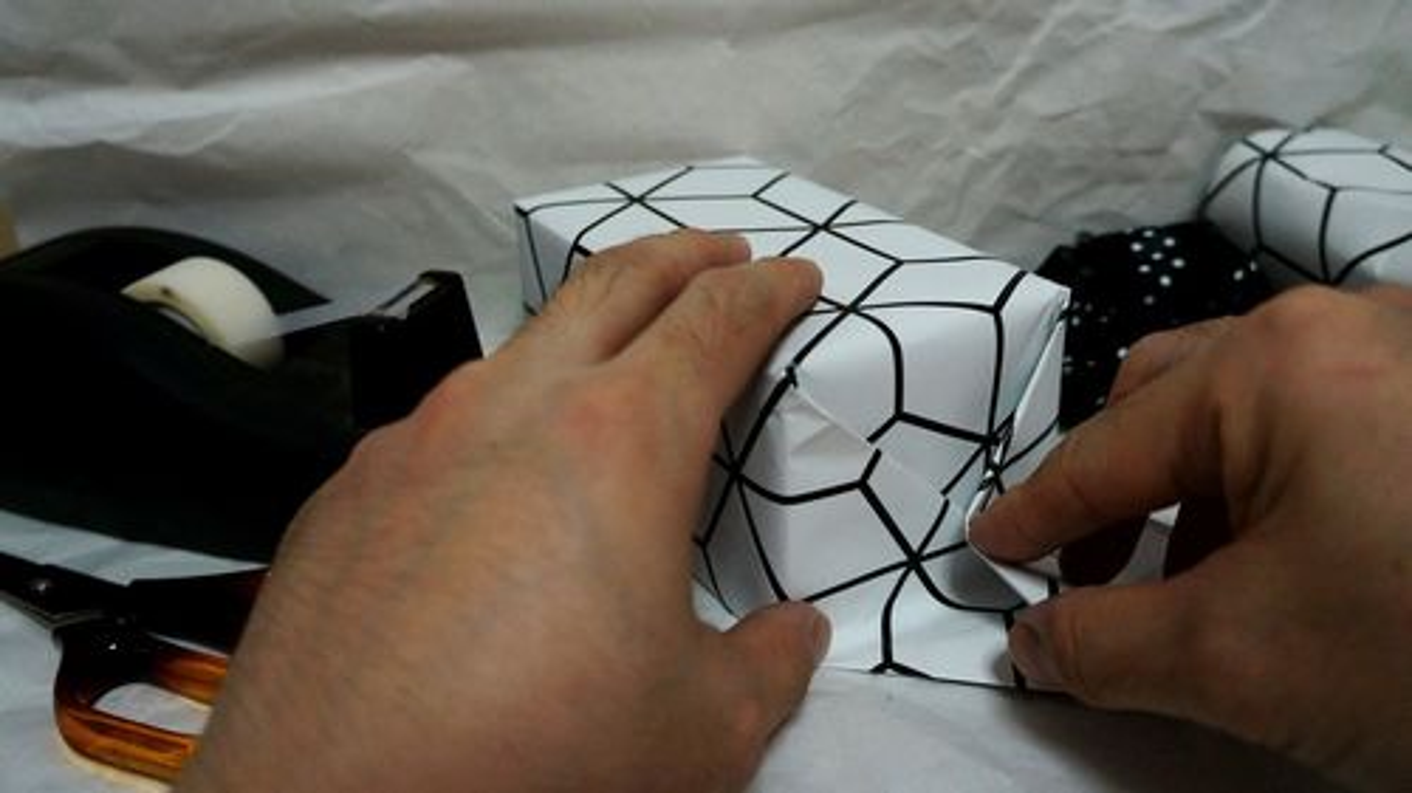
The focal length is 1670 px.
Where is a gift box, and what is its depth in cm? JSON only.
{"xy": [854, 407], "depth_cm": 42.8}
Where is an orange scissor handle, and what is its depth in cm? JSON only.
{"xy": [125, 667], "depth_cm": 44.7}
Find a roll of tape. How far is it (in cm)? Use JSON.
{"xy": [216, 309], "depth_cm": 53.4}
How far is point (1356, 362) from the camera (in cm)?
37.4
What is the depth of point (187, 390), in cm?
48.5
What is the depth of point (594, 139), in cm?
59.9
